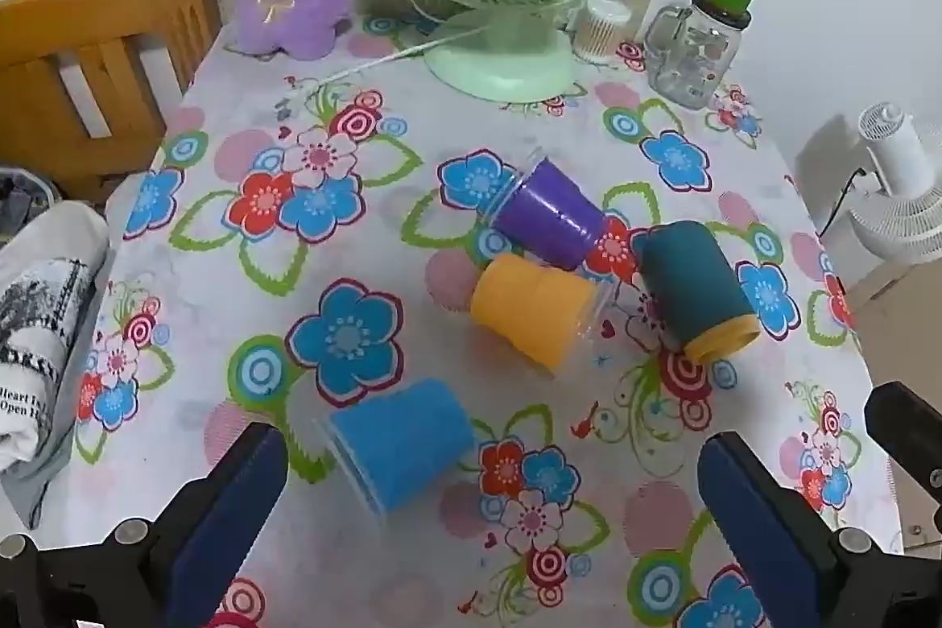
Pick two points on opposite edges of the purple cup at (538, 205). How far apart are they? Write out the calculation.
Actual size ≈ 7.7 cm
Endpoints: (510, 182), (590, 250)
Size in pixels = √((590 − 510)² + (250 − 182)²) = 105 px
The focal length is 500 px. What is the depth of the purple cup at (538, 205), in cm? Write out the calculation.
Depth = focal length × actual size ÷ size in pixels = 500 × 7.7 ÷ 105 = 36.7 cm
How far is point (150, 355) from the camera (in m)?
0.305
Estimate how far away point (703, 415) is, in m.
0.351
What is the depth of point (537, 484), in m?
0.310
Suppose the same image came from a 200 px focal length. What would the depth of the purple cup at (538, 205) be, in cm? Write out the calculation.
Depth = focal length × actual size ÷ size in pixels = 200 × 7.7 ÷ 105 = 14.7 cm
